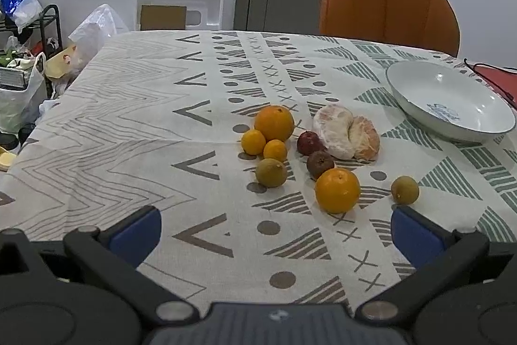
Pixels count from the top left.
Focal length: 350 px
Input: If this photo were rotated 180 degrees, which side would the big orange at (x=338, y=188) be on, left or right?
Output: left
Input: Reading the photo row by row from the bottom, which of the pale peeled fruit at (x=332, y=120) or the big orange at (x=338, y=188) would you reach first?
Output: the big orange
